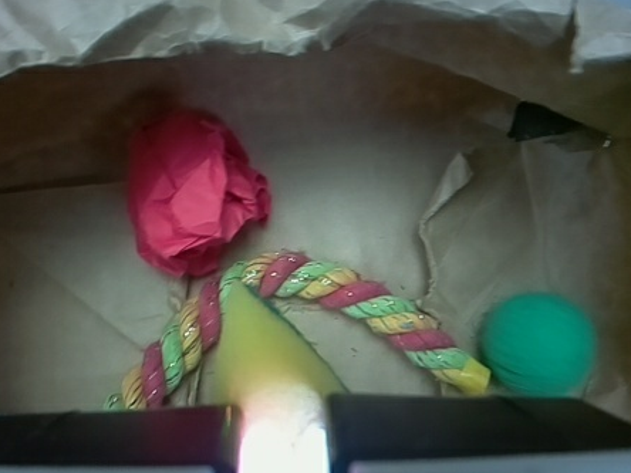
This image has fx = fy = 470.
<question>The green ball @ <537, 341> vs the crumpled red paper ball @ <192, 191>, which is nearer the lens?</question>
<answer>crumpled red paper ball</answer>
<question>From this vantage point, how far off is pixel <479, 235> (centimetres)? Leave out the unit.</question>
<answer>20.6</answer>
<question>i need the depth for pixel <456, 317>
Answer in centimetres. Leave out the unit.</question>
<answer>20.2</answer>
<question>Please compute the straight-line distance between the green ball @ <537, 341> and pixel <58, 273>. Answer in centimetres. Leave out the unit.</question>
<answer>18.9</answer>
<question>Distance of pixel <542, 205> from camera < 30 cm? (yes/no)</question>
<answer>Yes.</answer>
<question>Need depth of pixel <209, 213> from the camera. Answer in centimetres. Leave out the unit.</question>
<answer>14.5</answer>
